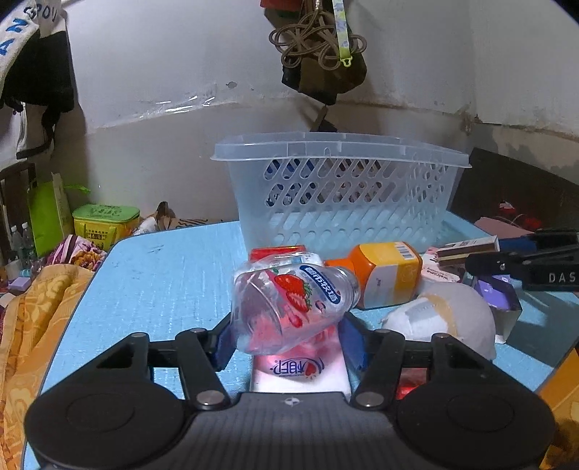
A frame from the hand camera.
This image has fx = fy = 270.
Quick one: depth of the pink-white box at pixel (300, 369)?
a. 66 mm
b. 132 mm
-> b
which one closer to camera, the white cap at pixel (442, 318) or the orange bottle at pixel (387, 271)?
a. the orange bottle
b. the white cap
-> b
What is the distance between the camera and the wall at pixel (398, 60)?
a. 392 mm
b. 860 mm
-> b
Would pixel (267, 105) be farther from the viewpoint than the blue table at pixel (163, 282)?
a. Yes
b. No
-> a
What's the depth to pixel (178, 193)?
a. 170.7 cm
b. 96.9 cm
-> b
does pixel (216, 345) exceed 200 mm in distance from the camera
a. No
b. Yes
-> a
